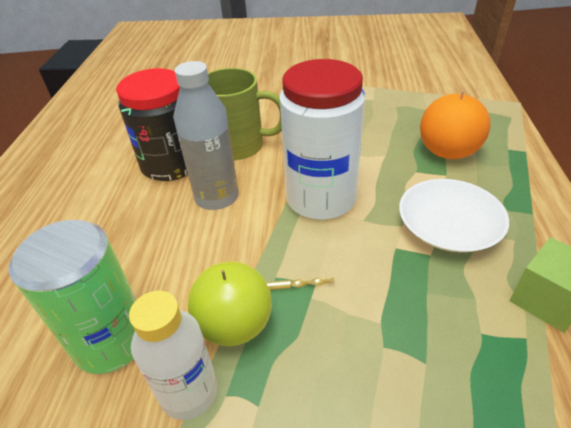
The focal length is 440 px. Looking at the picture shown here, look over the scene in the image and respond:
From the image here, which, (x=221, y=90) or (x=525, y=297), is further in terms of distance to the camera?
(x=221, y=90)

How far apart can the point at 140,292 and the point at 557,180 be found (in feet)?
1.59

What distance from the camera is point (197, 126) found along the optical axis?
43.6 cm

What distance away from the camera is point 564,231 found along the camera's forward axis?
0.46 metres

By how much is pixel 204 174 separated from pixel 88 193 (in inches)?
6.72

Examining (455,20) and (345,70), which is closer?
(345,70)

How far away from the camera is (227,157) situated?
1.567 feet

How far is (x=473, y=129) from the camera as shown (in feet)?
1.67

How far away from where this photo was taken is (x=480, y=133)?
1.685ft

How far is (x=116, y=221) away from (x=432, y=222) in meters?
0.35

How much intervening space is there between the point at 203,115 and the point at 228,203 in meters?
0.12

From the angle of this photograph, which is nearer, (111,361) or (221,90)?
(111,361)

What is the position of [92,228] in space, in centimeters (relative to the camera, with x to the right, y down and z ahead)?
(-14.0, 1.1, 32.3)

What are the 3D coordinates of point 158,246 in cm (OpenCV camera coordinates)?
(-13.5, 3.5, 47.5)

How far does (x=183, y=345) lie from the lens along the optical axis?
290mm

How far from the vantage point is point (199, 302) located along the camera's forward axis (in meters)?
0.35

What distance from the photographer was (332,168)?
0.44m
